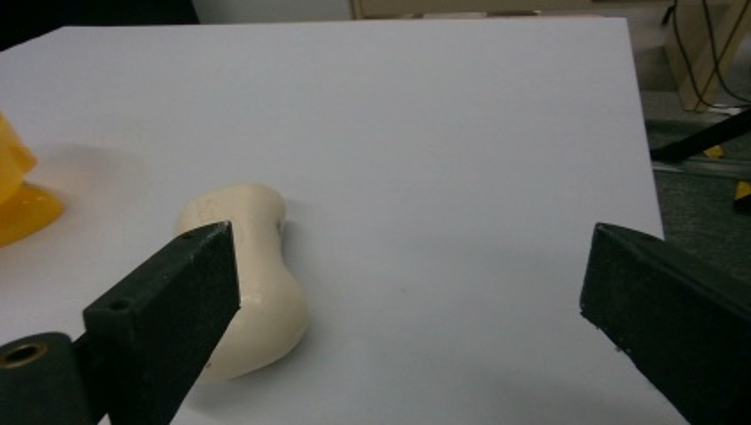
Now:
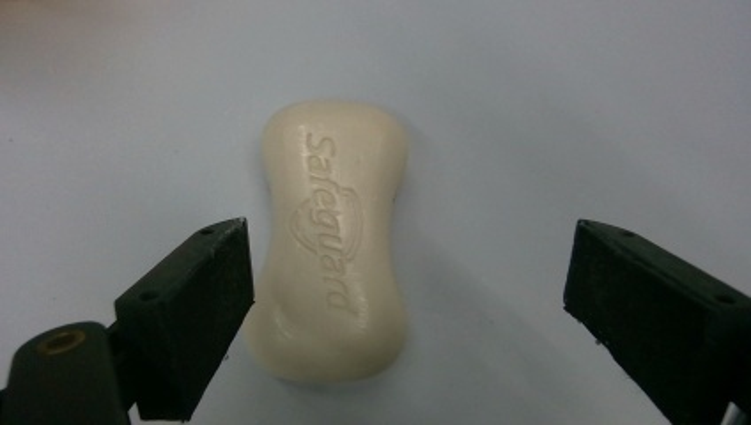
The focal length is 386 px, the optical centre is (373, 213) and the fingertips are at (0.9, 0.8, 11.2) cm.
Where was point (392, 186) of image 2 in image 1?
[268, 214]
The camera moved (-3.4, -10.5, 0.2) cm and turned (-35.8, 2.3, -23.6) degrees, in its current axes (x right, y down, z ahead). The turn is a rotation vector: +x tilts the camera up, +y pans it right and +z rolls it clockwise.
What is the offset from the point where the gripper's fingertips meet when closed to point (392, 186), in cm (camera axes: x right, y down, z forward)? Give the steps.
Match in image 1: (268, 214)
Lens distortion: small
Corrected for the turn = (268, 214) rotated by (35.8, -2.3, 23.6) degrees = (291, -124)
Shift in y = -124 - 186 = -310 px
Pixels from centre = -124 - 213 = -337 px
Depth = (focal length * move down - pixels from centre * move ahead) / shift = (386 * (-10.5) - (-337) * 0.2) / (-310) = (-4053 - (-67.4)) / (-310) = -3985.6 / (-310) = 12.9 cm
Right of the camera = (x - centre x) * depth / focal length = (392 - 373) * 12.9 / 386 = 0.6 cm
Down from the camera = (y - centre y) * depth / focal length = (186 - 213) * 12.9 / 386 = -0.9 cm
From the fingertips = (right, down, depth) - fingertips = (0.6, -0.9, 12.9) - (0.9, 0.8, 11.2) = (-0.3, -1.7, 1.7) cm
Between the fingers? no
